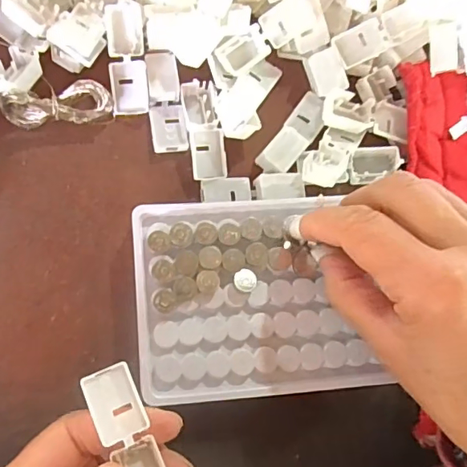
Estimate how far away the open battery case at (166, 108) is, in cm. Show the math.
Edge pixels: (159, 52), (171, 152)
Actual size: about 5.6 cm
Size in pixels = sqrt((171 - 159)^2 + (152 - 52)^2) = 101 px
Focal length: about 500 px
Depth = focal length * actual size / size in pixels = 500 * 5.6 / 101 = 27.7 cm
